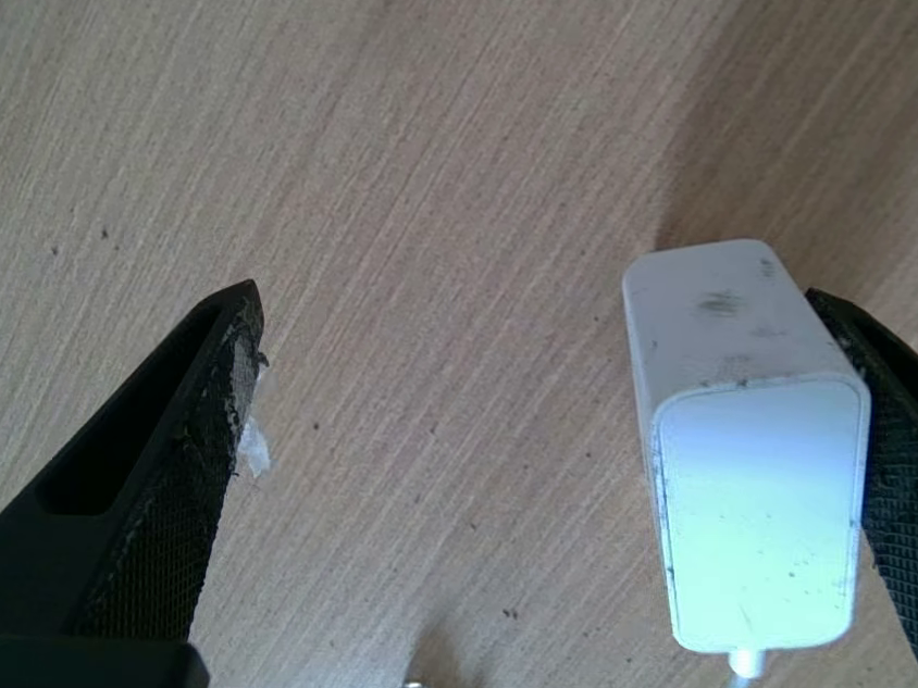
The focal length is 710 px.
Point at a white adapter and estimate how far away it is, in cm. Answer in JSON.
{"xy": [753, 398], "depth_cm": 9.4}
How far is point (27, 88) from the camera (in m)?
0.16
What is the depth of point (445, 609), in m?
0.17
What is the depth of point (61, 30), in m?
0.15
